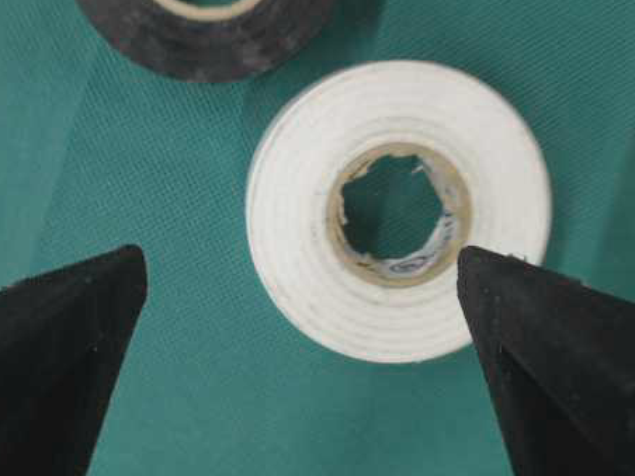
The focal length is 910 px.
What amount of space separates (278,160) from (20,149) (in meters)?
0.067

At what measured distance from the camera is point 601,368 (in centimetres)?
9.2

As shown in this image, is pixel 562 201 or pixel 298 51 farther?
pixel 562 201

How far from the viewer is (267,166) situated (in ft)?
0.704

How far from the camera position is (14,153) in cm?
22.8

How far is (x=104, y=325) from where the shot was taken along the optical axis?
134 millimetres

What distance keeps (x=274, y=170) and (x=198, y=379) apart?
65 mm

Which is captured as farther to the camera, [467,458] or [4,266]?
[467,458]

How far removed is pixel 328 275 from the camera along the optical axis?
222mm

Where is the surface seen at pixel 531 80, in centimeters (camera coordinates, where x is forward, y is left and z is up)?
(23.7, -5.6, 4.1)

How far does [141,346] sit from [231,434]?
1.36 inches

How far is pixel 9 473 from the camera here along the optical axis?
0.392ft

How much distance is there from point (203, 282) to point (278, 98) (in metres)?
0.052

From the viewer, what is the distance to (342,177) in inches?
8.57

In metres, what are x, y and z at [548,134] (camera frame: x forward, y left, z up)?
(0.240, -0.061, 0.027)

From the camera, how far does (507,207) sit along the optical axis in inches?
8.73

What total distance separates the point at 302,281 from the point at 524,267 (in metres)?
0.094

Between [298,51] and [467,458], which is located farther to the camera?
[467,458]

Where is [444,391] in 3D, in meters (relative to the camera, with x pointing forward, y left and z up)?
(0.250, -0.035, -0.042)

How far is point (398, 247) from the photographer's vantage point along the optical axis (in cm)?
24.2

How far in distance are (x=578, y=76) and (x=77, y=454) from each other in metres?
0.168
